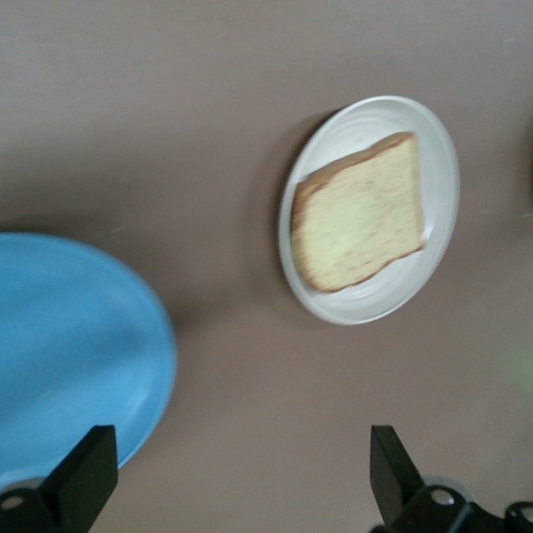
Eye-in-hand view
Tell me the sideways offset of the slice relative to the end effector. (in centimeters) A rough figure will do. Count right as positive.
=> 8
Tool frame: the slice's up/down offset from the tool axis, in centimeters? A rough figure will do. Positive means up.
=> 9
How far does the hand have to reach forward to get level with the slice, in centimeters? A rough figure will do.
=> 21
